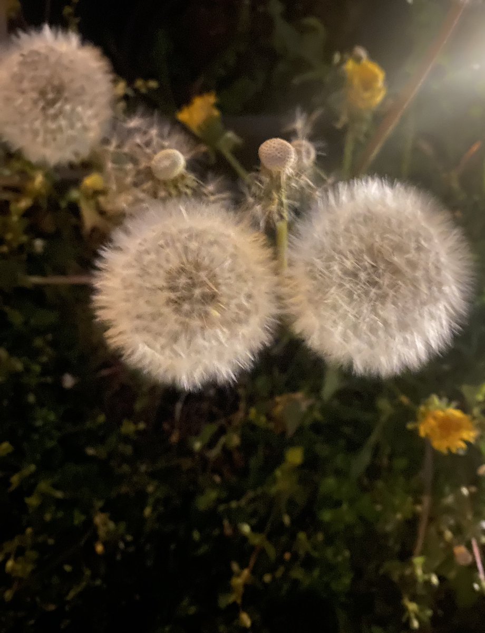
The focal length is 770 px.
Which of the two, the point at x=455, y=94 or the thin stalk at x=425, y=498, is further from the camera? point at x=455, y=94
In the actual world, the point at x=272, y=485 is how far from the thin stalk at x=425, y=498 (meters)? 0.058
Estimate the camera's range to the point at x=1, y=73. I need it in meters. 0.253
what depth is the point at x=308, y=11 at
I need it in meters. 0.365
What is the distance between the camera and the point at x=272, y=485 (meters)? 0.299
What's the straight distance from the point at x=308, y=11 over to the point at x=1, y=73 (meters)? 0.170
